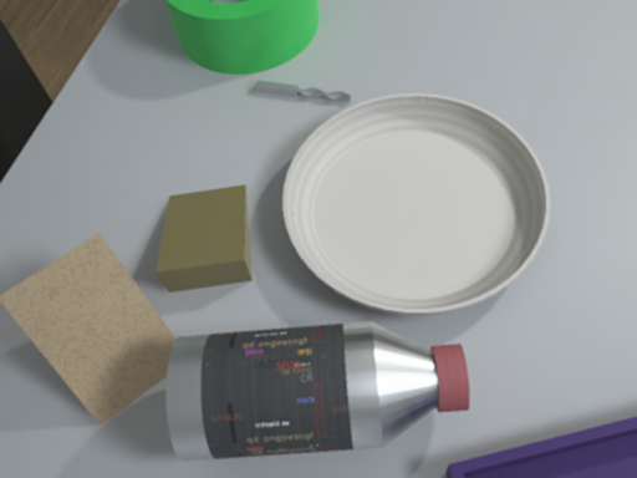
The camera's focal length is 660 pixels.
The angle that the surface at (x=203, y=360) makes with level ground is 14 degrees.
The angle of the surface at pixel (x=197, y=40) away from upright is 0 degrees.
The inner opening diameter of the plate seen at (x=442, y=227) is 14.2cm.
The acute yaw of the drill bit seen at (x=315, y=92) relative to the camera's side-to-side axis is 15 degrees.
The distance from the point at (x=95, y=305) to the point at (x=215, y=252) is 6.8cm.
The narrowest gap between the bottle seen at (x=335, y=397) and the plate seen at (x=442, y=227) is 1.5cm.
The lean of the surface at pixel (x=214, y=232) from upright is 70 degrees.
